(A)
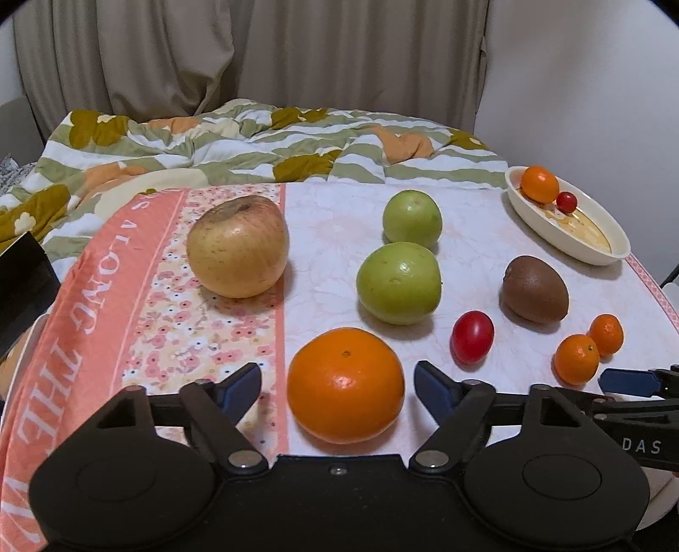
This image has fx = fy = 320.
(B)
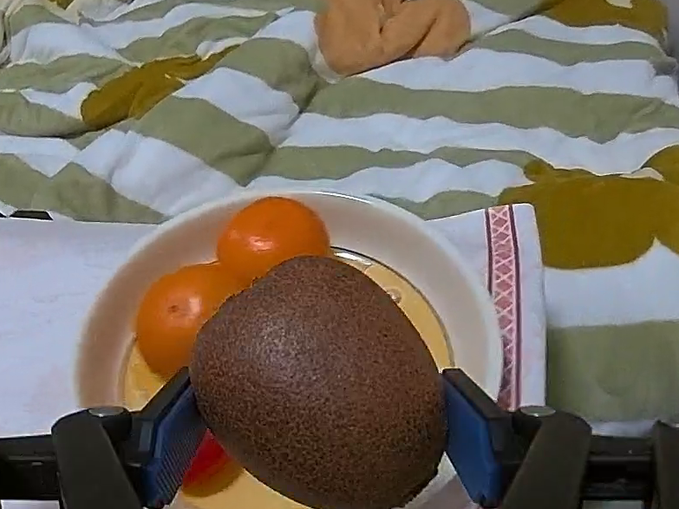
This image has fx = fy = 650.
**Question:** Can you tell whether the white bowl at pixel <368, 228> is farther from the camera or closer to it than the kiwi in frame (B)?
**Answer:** farther

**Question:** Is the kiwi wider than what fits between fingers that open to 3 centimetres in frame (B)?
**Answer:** yes

